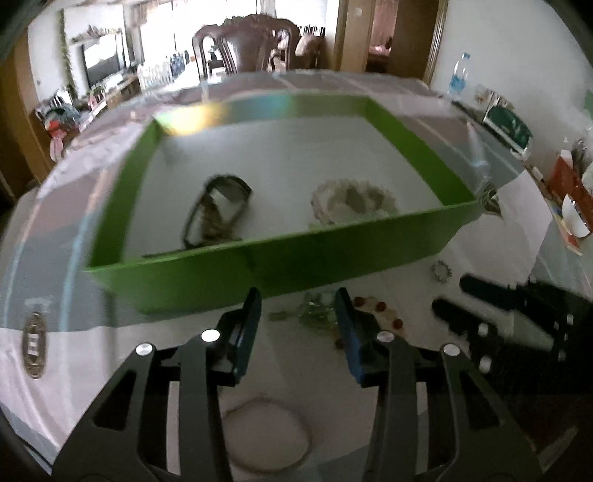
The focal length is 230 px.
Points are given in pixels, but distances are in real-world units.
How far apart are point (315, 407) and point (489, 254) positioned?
0.799ft

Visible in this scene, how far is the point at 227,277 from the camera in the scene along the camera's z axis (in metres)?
0.122

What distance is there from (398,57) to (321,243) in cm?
355.7

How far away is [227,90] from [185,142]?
0.304m

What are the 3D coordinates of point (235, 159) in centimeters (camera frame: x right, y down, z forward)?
(-7.3, -9.0, 25.6)

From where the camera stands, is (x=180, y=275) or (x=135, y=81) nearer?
(x=180, y=275)

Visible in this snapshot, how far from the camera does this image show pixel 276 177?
0.240 metres

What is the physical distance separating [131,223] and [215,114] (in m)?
0.156

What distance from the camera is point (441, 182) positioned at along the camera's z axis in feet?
0.566

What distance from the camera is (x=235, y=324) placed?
85 millimetres

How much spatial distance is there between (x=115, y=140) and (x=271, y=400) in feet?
1.630

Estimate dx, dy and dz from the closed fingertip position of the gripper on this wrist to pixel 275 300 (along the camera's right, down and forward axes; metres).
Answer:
(-0.016, 0.013, 0.032)

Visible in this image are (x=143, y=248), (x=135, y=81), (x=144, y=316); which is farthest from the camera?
(x=135, y=81)

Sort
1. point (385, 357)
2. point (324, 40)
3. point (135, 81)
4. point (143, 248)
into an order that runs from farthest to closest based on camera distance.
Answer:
point (135, 81)
point (324, 40)
point (143, 248)
point (385, 357)

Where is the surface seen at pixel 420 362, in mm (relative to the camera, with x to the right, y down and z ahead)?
(43, 44, 61)

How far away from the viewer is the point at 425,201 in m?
0.195

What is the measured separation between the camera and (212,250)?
0.325 feet

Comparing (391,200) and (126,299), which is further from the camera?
(391,200)

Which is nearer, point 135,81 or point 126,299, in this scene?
point 126,299

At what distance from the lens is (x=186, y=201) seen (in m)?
0.214

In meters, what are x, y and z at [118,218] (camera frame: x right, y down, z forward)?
(-0.134, -0.013, 0.132)

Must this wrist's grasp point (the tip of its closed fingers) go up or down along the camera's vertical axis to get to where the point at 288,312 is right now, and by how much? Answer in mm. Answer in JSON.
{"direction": "down", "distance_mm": 21}

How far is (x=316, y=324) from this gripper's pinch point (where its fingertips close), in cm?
3.8

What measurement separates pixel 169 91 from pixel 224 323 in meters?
0.675

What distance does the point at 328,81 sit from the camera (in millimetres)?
510

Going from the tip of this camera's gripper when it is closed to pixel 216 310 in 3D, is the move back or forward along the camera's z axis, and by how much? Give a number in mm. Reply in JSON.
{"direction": "forward", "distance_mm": 25}

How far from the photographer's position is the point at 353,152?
272 millimetres
